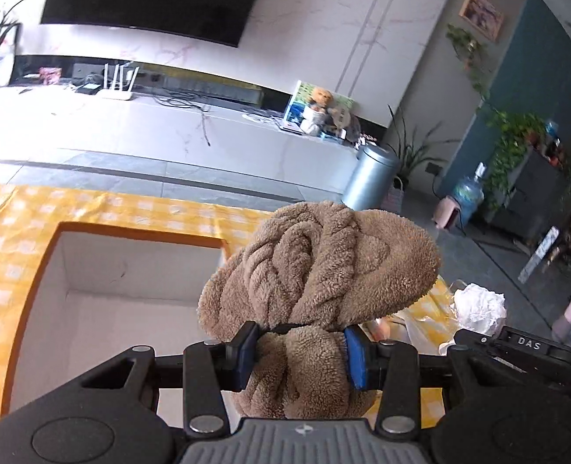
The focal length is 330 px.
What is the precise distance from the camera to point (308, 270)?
0.471 feet

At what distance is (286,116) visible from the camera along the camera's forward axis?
1934mm

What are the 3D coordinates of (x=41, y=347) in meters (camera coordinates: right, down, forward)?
(-0.250, 0.111, 0.247)

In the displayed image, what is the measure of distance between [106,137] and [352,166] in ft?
4.792

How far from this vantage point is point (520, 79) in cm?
204.2

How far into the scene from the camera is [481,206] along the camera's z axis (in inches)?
102.69

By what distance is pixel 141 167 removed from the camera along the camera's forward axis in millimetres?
1533

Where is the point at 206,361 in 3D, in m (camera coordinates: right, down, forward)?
(-0.023, 0.037, 0.087)

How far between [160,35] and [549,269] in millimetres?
4021

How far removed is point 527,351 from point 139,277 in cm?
41.8

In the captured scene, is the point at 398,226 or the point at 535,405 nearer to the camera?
the point at 535,405

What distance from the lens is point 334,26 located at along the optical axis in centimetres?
166.0

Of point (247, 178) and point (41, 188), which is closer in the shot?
point (41, 188)

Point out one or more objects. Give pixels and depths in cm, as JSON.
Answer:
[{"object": "open orange box", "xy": [136, 239], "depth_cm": 34.7}, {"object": "brown plush towel", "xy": [320, 274], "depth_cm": 13.7}]

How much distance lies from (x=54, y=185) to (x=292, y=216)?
1.457 meters

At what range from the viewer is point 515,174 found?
7.622 ft

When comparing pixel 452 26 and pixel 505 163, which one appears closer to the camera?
pixel 452 26

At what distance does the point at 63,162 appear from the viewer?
134.4 cm
